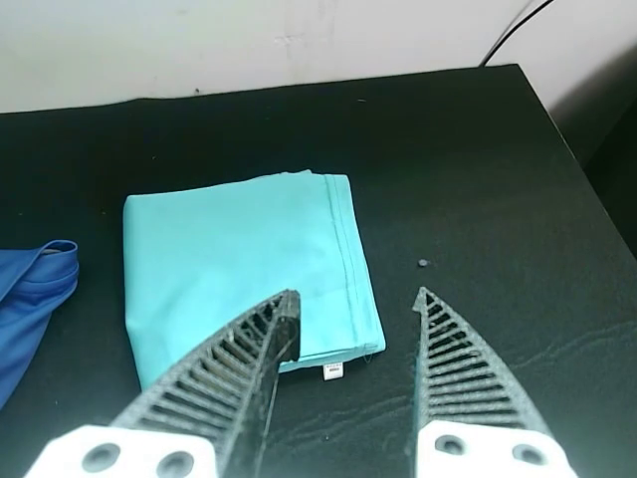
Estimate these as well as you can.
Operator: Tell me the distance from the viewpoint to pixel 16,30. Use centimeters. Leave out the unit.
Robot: 32.4
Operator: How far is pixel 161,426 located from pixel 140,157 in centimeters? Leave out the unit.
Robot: 33.8
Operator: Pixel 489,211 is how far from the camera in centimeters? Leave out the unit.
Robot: 40.5
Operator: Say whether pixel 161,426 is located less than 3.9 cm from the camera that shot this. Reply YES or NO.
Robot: NO
